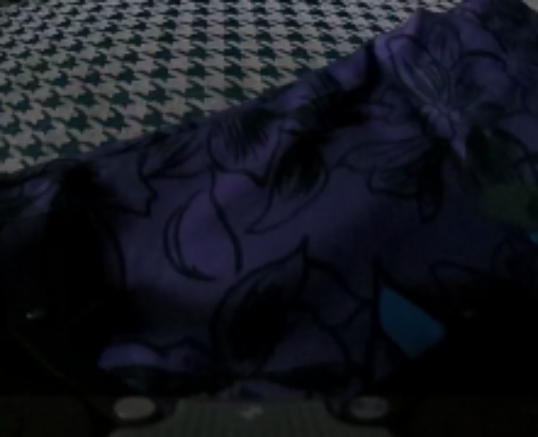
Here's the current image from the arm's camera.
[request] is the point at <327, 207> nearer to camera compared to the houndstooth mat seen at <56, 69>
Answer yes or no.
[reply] Yes.
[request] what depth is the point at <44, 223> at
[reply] 0.142 m.
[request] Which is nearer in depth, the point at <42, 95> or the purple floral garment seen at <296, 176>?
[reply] The purple floral garment seen at <296, 176>.
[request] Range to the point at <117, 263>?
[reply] 0.150 m.
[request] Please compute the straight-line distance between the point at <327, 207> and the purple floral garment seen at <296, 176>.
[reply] 0.023 m.
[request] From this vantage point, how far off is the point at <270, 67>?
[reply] 0.253 m.
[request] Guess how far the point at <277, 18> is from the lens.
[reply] 0.291 m.
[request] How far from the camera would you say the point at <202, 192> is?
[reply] 0.174 m.
